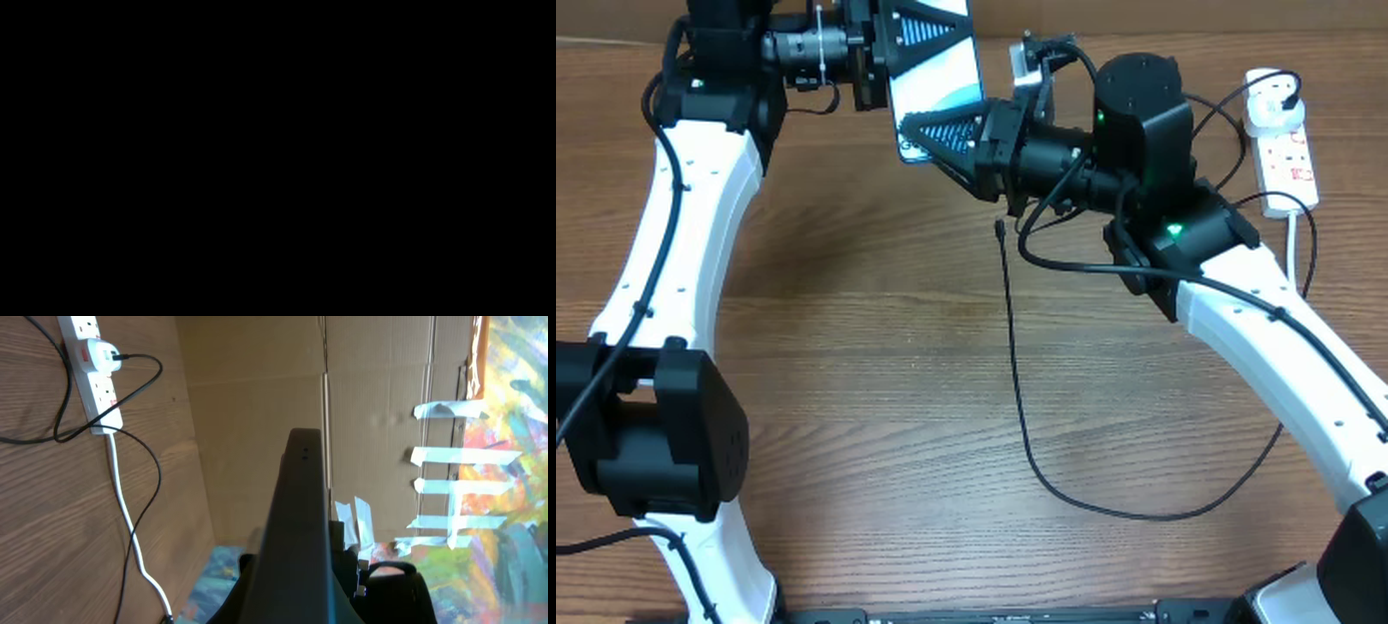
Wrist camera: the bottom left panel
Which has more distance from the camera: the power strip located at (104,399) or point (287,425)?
point (287,425)
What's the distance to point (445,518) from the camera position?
around 97.6 centimetres
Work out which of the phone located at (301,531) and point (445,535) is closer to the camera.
the phone located at (301,531)
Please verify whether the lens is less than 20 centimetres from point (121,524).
no
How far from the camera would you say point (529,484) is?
around 91.5 centimetres
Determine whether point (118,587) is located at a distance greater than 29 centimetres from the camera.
yes
